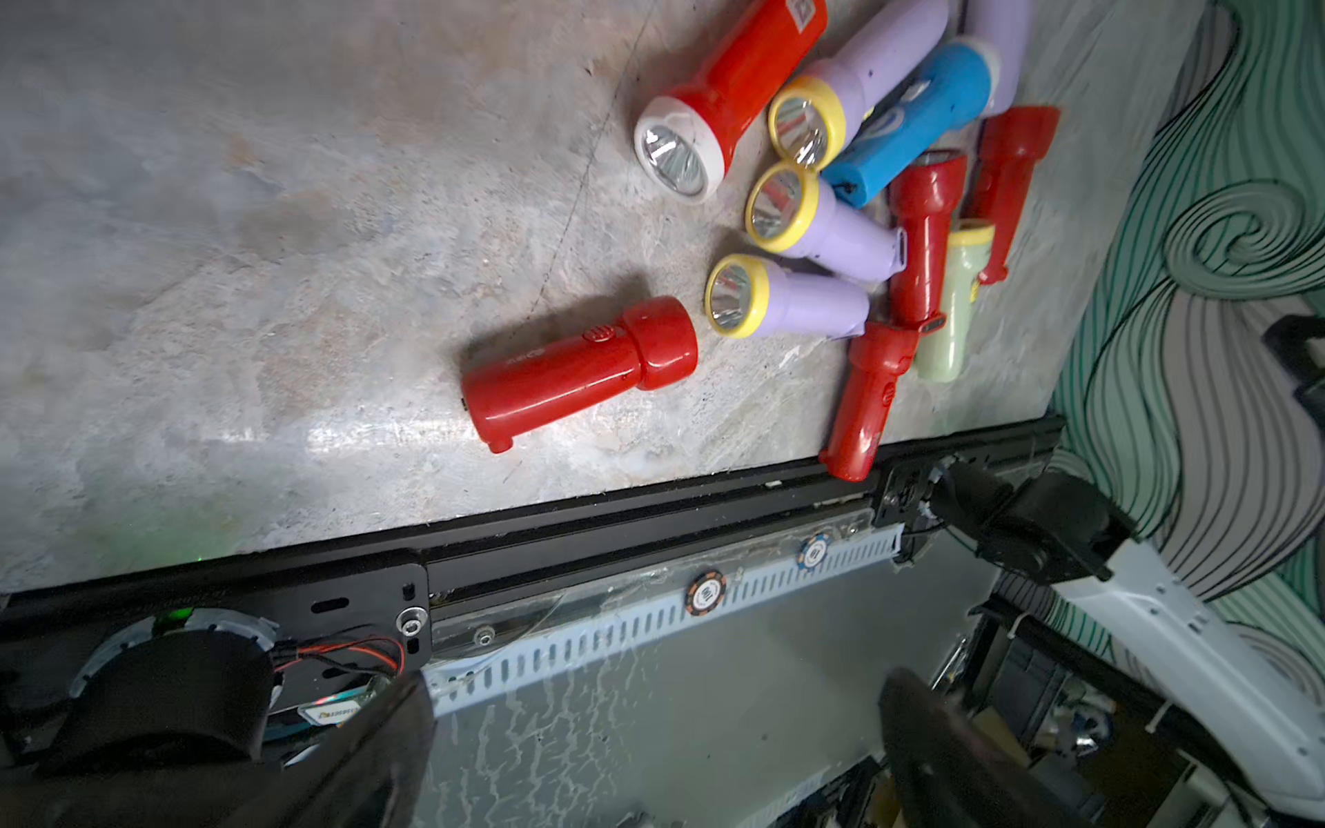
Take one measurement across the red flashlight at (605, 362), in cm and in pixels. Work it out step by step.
Physical span ≈ 12.0 cm
Edge pixels: (471, 417), (693, 328)
Apparent span = √((693 − 471)² + (417 − 328)²) = 239 px
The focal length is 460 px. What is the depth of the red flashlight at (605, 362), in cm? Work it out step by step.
Depth = focal length × physical span / apparent span = 460 × 12.0 / 239 = 23.1 cm
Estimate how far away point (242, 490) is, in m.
0.209
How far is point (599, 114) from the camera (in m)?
0.230
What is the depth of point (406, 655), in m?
0.253
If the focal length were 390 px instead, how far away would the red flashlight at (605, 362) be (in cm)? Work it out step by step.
Depth = focal length × physical span / apparent span = 390 × 12.0 / 239 = 19.6 cm
